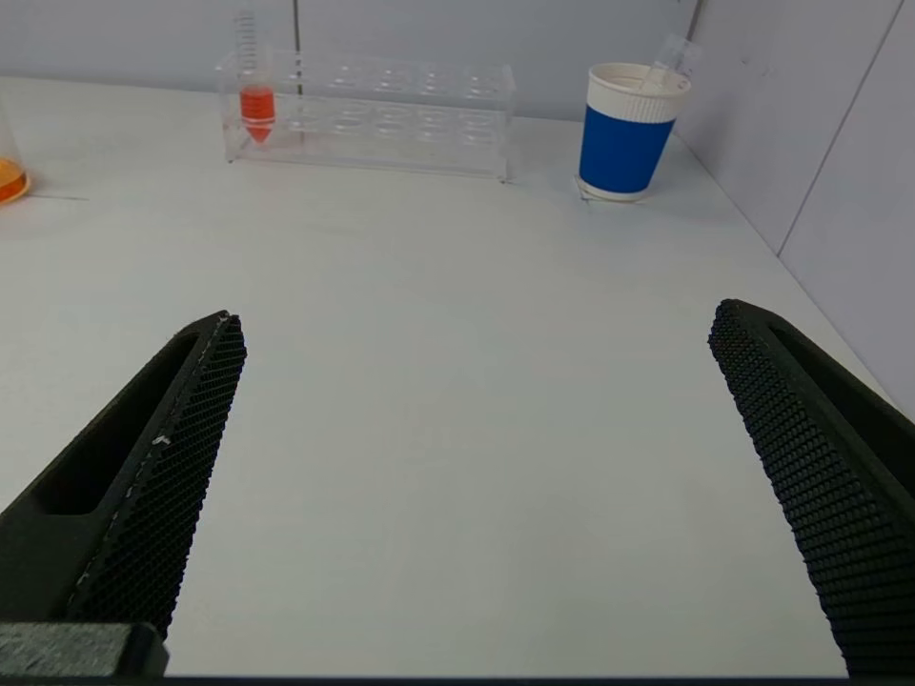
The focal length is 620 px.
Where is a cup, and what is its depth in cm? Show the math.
Location: (630, 110)
Edges: (626, 201), (641, 65)
Span in the image = sqrt((641 - 626)^2 + (201 - 65)^2) = 137 px
Physical span ≈ 11.1 cm
Distance = focal length * physical span / span in the image = 620 * 11.1 / 137 = 50.2 cm
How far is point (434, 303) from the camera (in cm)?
37.7
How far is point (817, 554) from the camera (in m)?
0.09
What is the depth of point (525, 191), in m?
0.51
